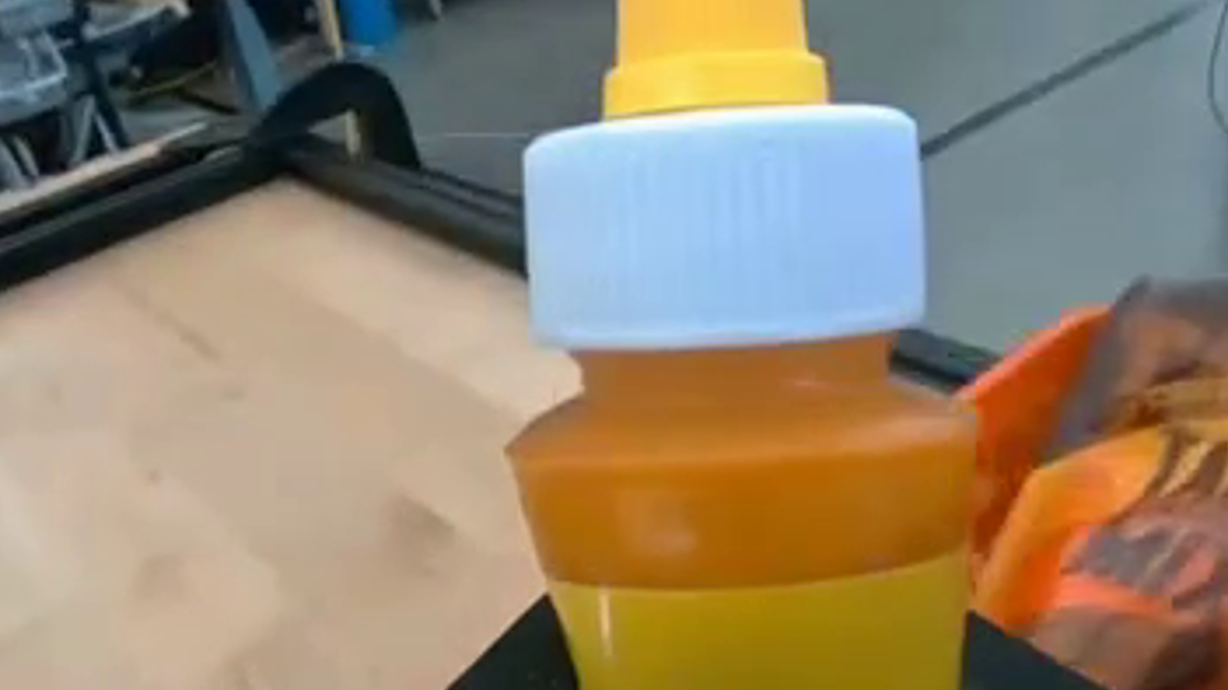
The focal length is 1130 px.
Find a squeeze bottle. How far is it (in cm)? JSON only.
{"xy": [739, 474], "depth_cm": 6.4}
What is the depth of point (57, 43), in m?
1.964
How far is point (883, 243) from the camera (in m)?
0.069
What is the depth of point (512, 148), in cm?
316.0
